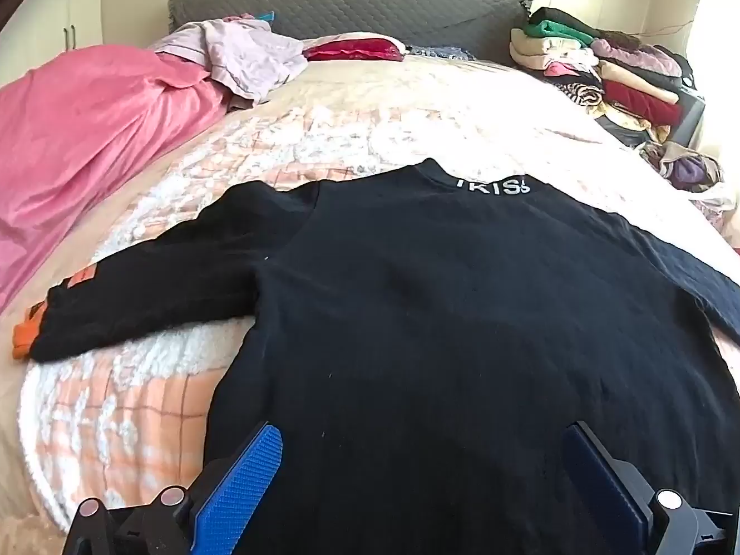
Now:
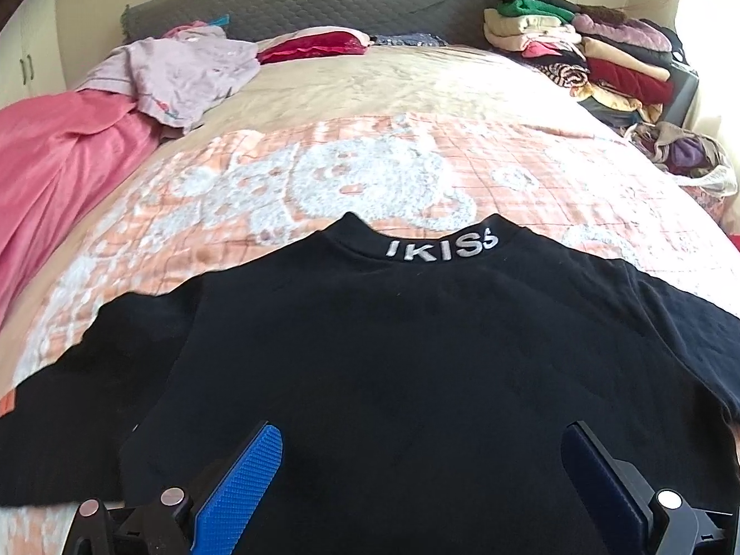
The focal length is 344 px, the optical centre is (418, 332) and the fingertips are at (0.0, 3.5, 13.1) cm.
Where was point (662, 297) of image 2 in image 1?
[648, 239]
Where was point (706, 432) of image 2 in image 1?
[688, 317]
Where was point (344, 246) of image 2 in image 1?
[428, 177]
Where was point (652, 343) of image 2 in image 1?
[641, 262]
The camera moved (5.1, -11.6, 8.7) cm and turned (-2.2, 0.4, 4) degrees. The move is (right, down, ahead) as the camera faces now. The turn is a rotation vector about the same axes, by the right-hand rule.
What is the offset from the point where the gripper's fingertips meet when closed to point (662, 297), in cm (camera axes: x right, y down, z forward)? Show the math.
Match in image 1: (648, 239)
Lens distortion: too large to triangulate
Estimated depth ≈ 25.3 cm
Right of the camera ≈ 22.1 cm
Down from the camera ≈ -3.2 cm
Offset = (right, down, depth) - fingertips = (22.1, -3.2, 25.3) - (0.0, 3.5, 13.1) = (22.1, -6.7, 12.2) cm
Would the fingertips close on that exact spot? no
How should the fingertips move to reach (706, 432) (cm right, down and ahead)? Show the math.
Match in image 1: (688, 317)
Lens distortion: too large to triangulate
Estimated depth ≈ 17.1 cm
Right of the camera ≈ 20.4 cm
Down from the camera ≈ 7.0 cm
Offset = (right, down, depth) - fingertips = (20.4, 7.0, 17.1) - (0.0, 3.5, 13.1) = (20.4, 3.5, 4.0) cm
Would the fingertips close on that exact spot? no
